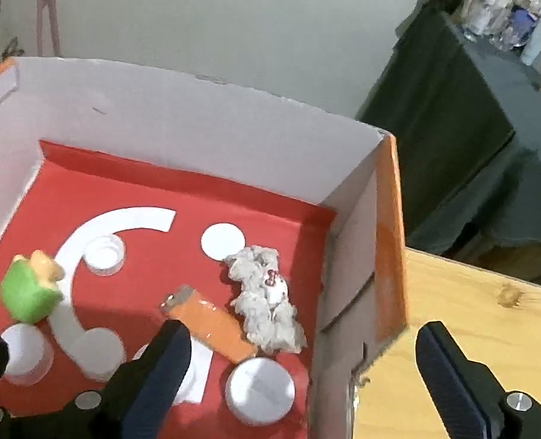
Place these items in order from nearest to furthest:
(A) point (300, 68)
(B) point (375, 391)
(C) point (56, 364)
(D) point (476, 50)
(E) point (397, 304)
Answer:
(E) point (397, 304), (C) point (56, 364), (B) point (375, 391), (D) point (476, 50), (A) point (300, 68)

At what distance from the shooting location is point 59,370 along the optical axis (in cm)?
18.5

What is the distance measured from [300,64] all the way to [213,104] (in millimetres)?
939

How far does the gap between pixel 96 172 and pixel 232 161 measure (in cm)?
12.0

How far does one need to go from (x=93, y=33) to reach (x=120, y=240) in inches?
44.30

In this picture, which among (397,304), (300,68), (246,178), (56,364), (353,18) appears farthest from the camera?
(300,68)

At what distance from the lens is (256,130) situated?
231mm

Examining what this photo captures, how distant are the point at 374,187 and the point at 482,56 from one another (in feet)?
2.000

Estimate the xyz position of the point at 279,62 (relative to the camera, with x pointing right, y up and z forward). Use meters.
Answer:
(0.021, 0.489, 1.061)

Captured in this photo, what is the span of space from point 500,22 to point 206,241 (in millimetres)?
870

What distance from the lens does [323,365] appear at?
221 mm

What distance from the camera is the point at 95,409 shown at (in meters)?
0.068

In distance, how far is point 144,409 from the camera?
7.6 cm

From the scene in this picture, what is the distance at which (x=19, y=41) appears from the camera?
102.7cm

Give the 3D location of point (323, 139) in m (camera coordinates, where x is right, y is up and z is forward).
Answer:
(0.033, 0.051, 0.225)

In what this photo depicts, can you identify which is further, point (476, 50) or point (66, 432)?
point (476, 50)

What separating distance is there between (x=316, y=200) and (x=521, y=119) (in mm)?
419

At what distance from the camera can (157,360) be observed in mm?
89

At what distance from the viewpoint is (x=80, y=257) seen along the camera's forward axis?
0.238m

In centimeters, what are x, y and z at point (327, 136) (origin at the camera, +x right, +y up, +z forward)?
(3.5, 5.2, 22.3)

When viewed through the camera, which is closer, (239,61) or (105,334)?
(105,334)

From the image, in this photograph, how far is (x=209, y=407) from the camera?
0.625 feet

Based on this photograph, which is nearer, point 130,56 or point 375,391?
point 375,391
